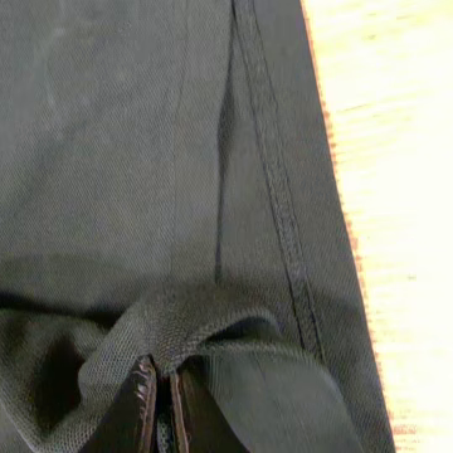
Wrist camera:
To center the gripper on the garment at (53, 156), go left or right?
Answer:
left
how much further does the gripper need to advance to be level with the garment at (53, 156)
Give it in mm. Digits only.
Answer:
75
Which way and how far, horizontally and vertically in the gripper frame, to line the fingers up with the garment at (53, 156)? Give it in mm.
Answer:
left by 44 / up by 32
